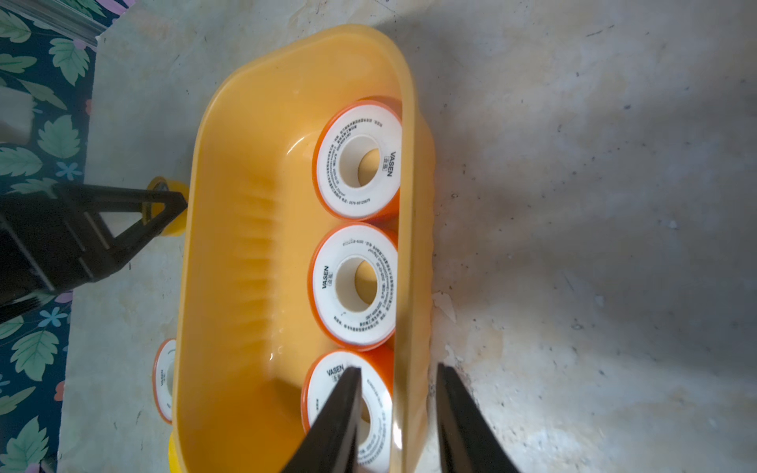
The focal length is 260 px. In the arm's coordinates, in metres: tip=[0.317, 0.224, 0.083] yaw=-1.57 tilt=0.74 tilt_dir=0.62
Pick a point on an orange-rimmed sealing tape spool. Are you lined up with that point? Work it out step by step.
Orange-rimmed sealing tape spool: at (356, 317)
Where the gripper would land, going straight down: (400, 373)
Offset right in the image ≈ -0.045 m
Offset up in the image ≈ 0.009 m
Image right, in the arm's axes = (cos(yaw), sin(yaw)) = (cos(-1.57), sin(-1.57)) = (0.001, -1.000)
Image up, in the arm's axes = (-sin(yaw), cos(yaw)) = (1.000, 0.001)
Move = offset right * image right + offset up * image up = -0.045 * (0.001, -1.000) + 0.009 * (1.000, 0.001) = (0.009, 0.045) m
Goal = tip + move = (0.317, 0.224) + (0.009, 0.045) = (0.326, 0.269) m
Length of the move = sqrt(0.009^2 + 0.045^2) = 0.046 m
Lined up (within 0.02 m)? 0.046 >= 0.02, so no
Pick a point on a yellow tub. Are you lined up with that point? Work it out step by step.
Yellow tub: at (250, 340)
Where the gripper would land, going straight down: (400, 373)
Offset right in the image ≈ -0.140 m
Offset up in the image ≈ -0.015 m (measured parallel to the ground, though from here the point appears above the landing spot)
Image right, in the arm's axes = (cos(yaw), sin(yaw)) = (cos(-1.57), sin(-1.57)) = (0.001, -1.000)
Image up, in the arm's axes = (-sin(yaw), cos(yaw)) = (1.000, 0.001)
Move = offset right * image right + offset up * image up = -0.140 * (0.001, -1.000) + (-0.015) * (1.000, 0.001) = (-0.015, 0.140) m
Goal = tip + move = (0.317, 0.224) + (-0.015, 0.140) = (0.302, 0.364) m
Length of the move = sqrt((-0.015)^2 + 0.140^2) = 0.141 m
Lined up (within 0.02 m)? 0.141 >= 0.02, so no
